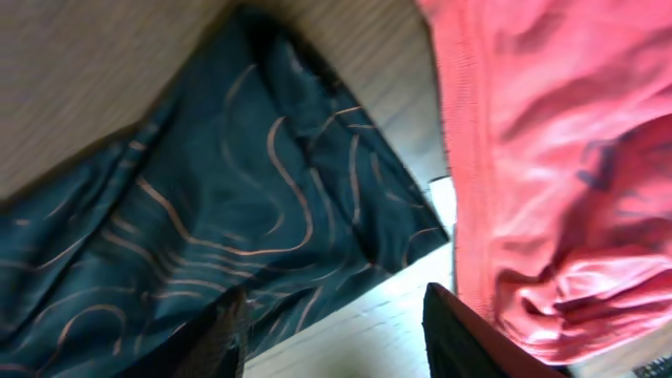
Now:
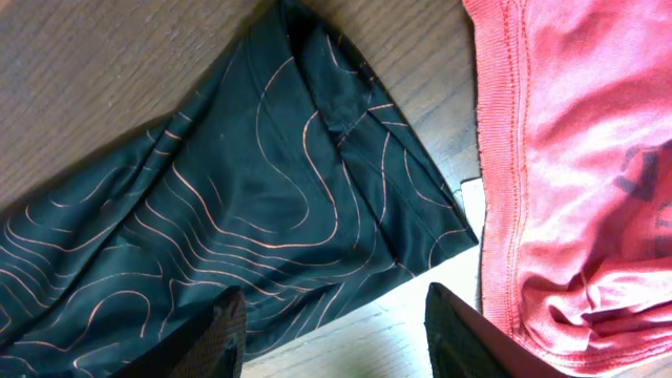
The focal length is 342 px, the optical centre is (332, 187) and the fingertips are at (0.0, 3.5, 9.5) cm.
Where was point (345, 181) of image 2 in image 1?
[315, 186]
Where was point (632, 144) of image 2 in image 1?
[589, 138]
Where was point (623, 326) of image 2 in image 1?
[591, 313]
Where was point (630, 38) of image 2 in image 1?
[579, 37]
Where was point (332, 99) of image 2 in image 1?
[297, 104]
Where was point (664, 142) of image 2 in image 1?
[618, 135]
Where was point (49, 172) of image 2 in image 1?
[10, 189]
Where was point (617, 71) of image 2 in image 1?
[570, 70]
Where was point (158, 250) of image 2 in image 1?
[129, 263]
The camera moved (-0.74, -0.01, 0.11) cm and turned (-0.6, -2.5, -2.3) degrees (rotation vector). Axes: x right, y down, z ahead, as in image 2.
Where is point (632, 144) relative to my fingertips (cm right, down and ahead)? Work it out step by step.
In image 1: (589, 138)
Lens distortion: small
Corrected for the turn = (589, 138) rotated by (0.6, 2.5, 2.3) degrees = (615, 144)
Shift in x = 615 − 632 = -17 px
Pixels from centre = 615 − 332 = 283 px
Depth = (focal length × move right − pixels from centre × move ahead) ÷ shift = (342 × (-0.74) − 283 × 0.11) ÷ (-17) = (-253.08 − 31.13) ÷ (-17) = -284.21 ÷ (-17) = 16.7 cm
Right of the camera ≈ 14.8 cm
Down from the camera ≈ -2.1 cm
From the fingertips = (right, down, depth) − fingertips = (14.8, -2.1, 16.7) − (0.0, 3.5, 9.5) = (14.8, -5.6, 7.2) cm
If I closed now, would that point be between the fingertips? no
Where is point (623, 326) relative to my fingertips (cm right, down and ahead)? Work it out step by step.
In image 1: (591, 313)
Lens distortion: small
Corrected for the turn = (591, 313) rotated by (0.6, 2.5, 2.3) degrees = (609, 324)
Shift in x = 609 − 623 = -14 px
Pixels from centre = 609 − 332 = 277 px
Depth = (focal length × move right − pixels from centre × move ahead) ÷ shift = (342 × (-0.74) − 277 × 0.11) ÷ (-14) = (-253.08 − 30.47) ÷ (-14) = -283.55 ÷ (-14) = 20.3 cm
Right of the camera ≈ 17.5 cm
Down from the camera ≈ 8.3 cm
From the fingertips = (right, down, depth) − fingertips = (17.5, 8.3, 20.3) − (0.0, 3.5, 9.5) = (17.5, 4.8, 10.8) cm
If I closed now, would that point be between the fingertips? no
